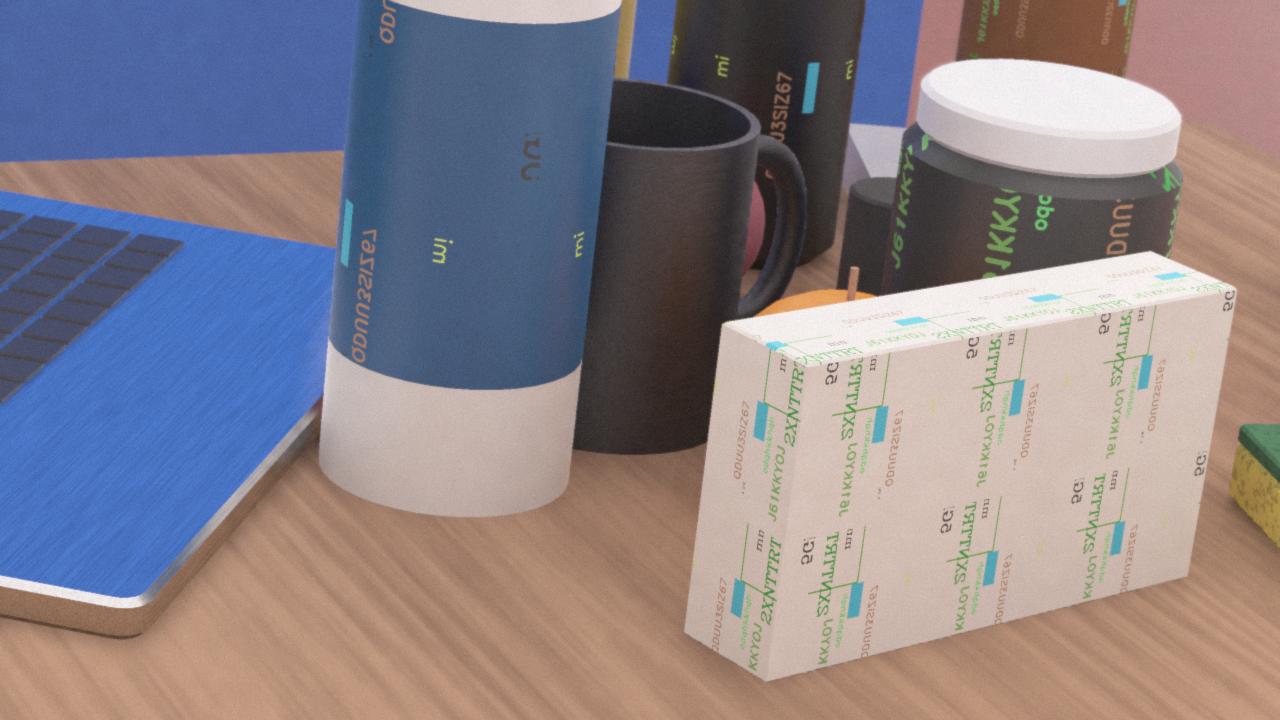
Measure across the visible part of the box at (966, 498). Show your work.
True span ≈ 9.8 cm
Edge pixels: (931, 288), (988, 626)
Span in pixels = √((988 - 931)² + (626 - 288)²) = 343 px
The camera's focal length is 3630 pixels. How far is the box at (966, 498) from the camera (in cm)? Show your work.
Depth = focal length × true span / span in pixels = 3630 × 9.8 / 343 = 103.7 cm
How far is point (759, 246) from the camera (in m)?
1.260
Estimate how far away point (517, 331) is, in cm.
105.0
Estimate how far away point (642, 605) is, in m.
1.020
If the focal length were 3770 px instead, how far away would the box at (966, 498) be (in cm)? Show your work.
Depth = focal length × true span / span in pixels = 3770 × 9.8 / 343 = 107.7 cm
